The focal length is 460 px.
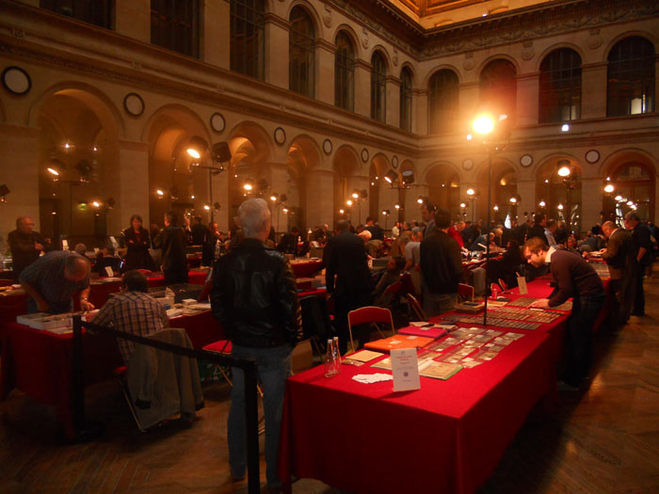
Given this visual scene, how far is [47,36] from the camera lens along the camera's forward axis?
10625 millimetres

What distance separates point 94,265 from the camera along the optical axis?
9.35 m

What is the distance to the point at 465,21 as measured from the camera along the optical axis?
23438 mm

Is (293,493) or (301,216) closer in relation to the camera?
(293,493)

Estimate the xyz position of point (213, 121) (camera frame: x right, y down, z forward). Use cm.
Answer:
(-369, -398, 1462)

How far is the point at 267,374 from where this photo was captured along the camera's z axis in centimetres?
286

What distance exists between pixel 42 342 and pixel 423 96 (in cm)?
2457

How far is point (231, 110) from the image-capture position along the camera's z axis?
1531cm

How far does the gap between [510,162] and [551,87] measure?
166 inches

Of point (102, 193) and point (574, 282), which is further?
point (102, 193)

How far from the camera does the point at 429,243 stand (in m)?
5.44

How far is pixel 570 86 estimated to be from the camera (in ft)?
74.3

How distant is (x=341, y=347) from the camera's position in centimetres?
586

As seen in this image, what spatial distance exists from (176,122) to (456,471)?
17220 millimetres

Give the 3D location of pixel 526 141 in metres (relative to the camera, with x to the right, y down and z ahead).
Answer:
(9.98, -5.34, 23.30)

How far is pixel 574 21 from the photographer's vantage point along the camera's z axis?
21906 mm

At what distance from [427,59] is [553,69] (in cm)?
638

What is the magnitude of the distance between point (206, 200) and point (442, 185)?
1648 cm

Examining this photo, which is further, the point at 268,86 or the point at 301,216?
the point at 301,216

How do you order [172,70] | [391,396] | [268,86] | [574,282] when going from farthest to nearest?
1. [268,86]
2. [172,70]
3. [574,282]
4. [391,396]

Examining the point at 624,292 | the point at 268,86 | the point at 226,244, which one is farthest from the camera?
the point at 268,86

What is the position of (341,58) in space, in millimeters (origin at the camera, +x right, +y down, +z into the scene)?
(529, -8463, 20688)

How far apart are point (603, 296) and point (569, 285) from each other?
0.31 meters
